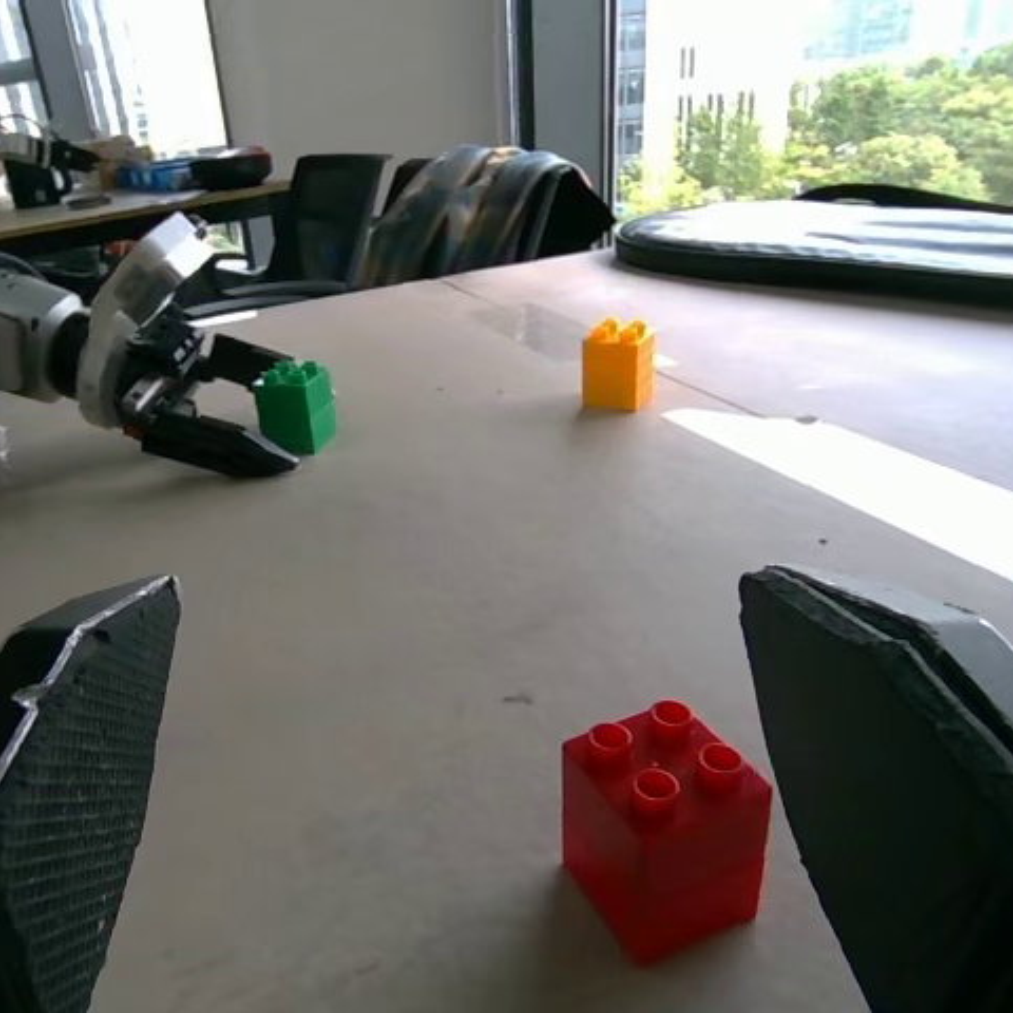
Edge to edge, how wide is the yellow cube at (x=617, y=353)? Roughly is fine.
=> Approximately 36 mm
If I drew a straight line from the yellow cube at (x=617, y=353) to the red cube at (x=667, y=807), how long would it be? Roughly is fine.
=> Approximately 308 mm
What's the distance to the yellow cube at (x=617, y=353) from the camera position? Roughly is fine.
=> Approximately 428 mm
